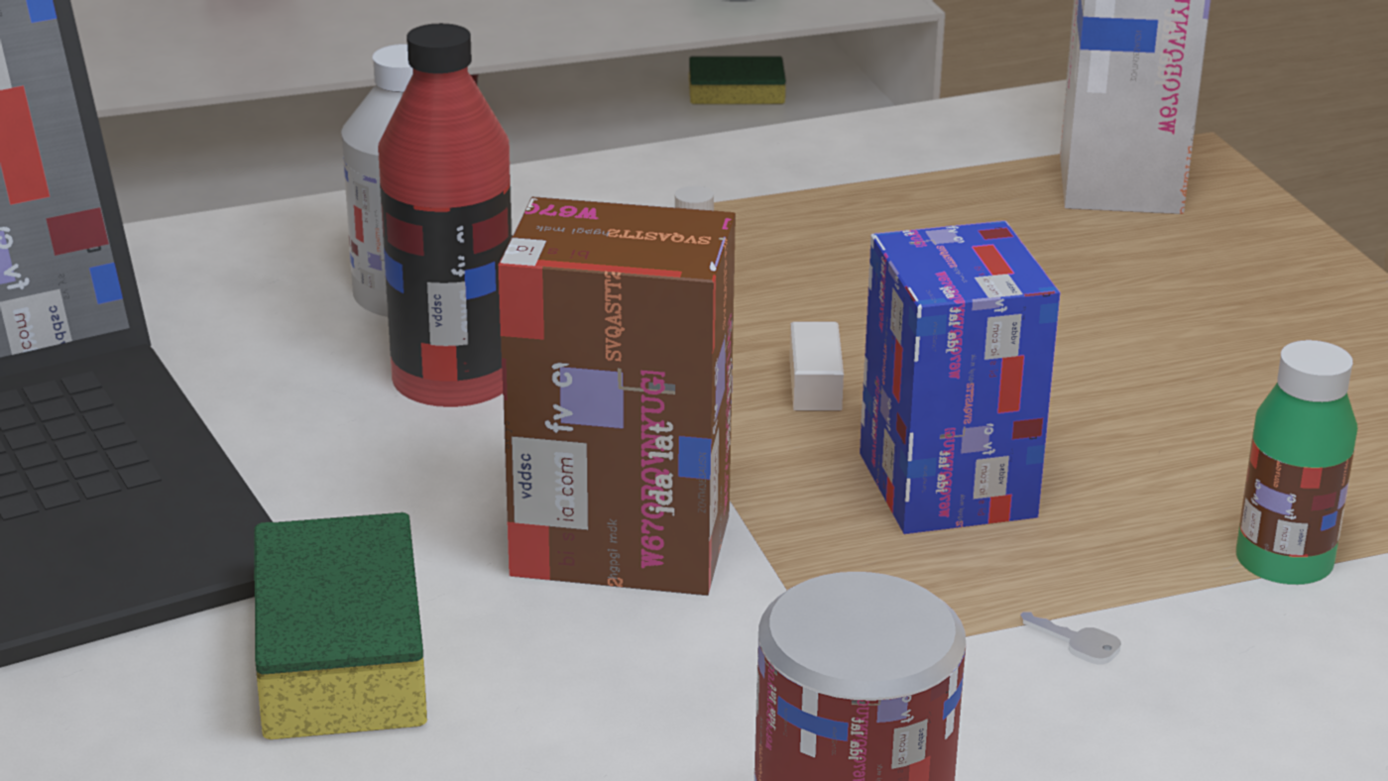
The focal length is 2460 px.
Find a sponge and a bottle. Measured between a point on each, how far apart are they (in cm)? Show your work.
Sponge: pixel (337, 626), depth ≈ 98.7 cm
Bottle: pixel (1299, 468), depth ≈ 105.7 cm
Offset across the image ≈ 40.9 cm
Depth offset = 105.7 - 98.7 = 7.0 cm
Distance = √(offset across the image² + depth offset²) = √(40.9² + 7.0²) = 41.5 cm
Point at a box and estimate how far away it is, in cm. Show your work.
Pixel: (957, 376)
Edge pixels: (951, 528), (967, 225)
Size in the image = √((967 - 951)² + (528 - 225)²) = 303 px
Actual size ≈ 13.8 cm
Depth = focal length · actual size / size in the image = 2460 · 13.8 / 303 = 112.0 cm
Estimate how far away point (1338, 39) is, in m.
3.947
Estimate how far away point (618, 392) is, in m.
1.030
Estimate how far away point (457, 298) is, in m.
1.182
